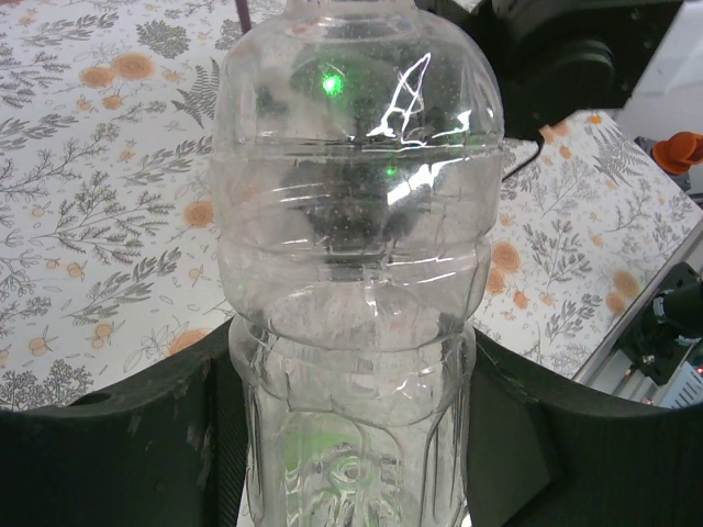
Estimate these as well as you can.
| the spot at (599,259) compared to the spot at (126,286), nearer | the spot at (126,286) |
| depth gap the spot at (595,355) vs the spot at (159,404) | 16.8 inches |
| depth reading for the spot at (378,131) | 3.2 inches |
| depth at the spot at (180,248) | 16.2 inches |
